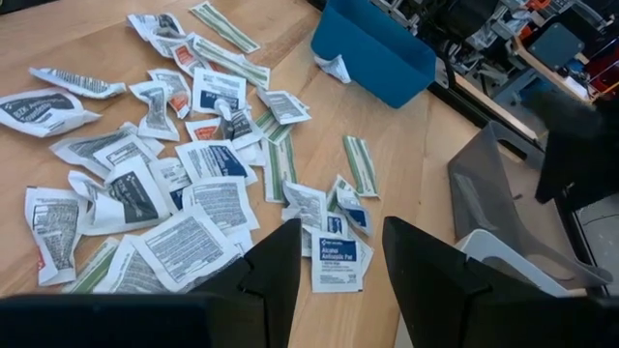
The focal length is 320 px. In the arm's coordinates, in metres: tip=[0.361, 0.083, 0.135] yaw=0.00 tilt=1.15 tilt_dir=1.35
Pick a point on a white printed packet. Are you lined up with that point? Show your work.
White printed packet: at (130, 208)
Going straight down, the gripper lands at: (233, 334)
Gap right in the picture ≈ -0.085 m
Gap up in the picture ≈ 0.064 m
Picture right, in the arm's axes = (cos(yaw), sin(yaw)) = (cos(0.00), sin(0.00)) = (1.000, 0.000)
Picture up, in the arm's axes = (-sin(yaw), cos(yaw)) = (0.000, 1.000)
Move = gap right × picture right + gap up × picture up = -0.085 × (1.000, 0.000) + 0.064 × (0.000, 1.000) = (-0.085, 0.064) m
Target = tip + move = (0.361, 0.083) + (-0.085, 0.064) = (0.276, 0.147) m
Length of the move = √((-0.085)² + 0.064²) = 0.106 m
Lined up (within 0.02 m)? 0.106 ≥ 0.02, so no
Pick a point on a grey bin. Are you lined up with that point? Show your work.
Grey bin: at (493, 178)
Going straight down, the gripper lands at: (233, 334)
Gap right in the picture ≈ 0.251 m
Gap up in the picture ≈ 0.178 m
Picture right, in the arm's axes = (cos(yaw), sin(yaw)) = (cos(0.00), sin(0.00)) = (1.000, 0.000)
Picture up, in the arm's axes = (-sin(yaw), cos(yaw)) = (0.000, 1.000)
Move = gap right × picture right + gap up × picture up = 0.251 × (1.000, 0.000) + 0.178 × (0.000, 1.000) = (0.251, 0.178) m
Target = tip + move = (0.361, 0.083) + (0.251, 0.178) = (0.612, 0.261) m
Length of the move = √(0.251² + 0.178²) = 0.308 m
Lined up (within 0.02 m)? 0.308 ≥ 0.02, so no
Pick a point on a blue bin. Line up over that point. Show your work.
Blue bin: at (390, 59)
Going straight down, the gripper lands at: (233, 334)
Gap right in the picture ≈ 0.138 m
Gap up in the picture ≈ 0.349 m
Picture right, in the arm's axes = (cos(yaw), sin(yaw)) = (cos(0.00), sin(0.00)) = (1.000, 0.000)
Picture up, in the arm's axes = (-sin(yaw), cos(yaw)) = (0.000, 1.000)
Move = gap right × picture right + gap up × picture up = 0.138 × (1.000, 0.000) + 0.349 × (0.000, 1.000) = (0.138, 0.349) m
Target = tip + move = (0.361, 0.083) + (0.138, 0.349) = (0.499, 0.432) m
Length of the move = √(0.138² + 0.349²) = 0.375 m
Lined up already (within 0.02 m)? 0.375 ≥ 0.02, so no
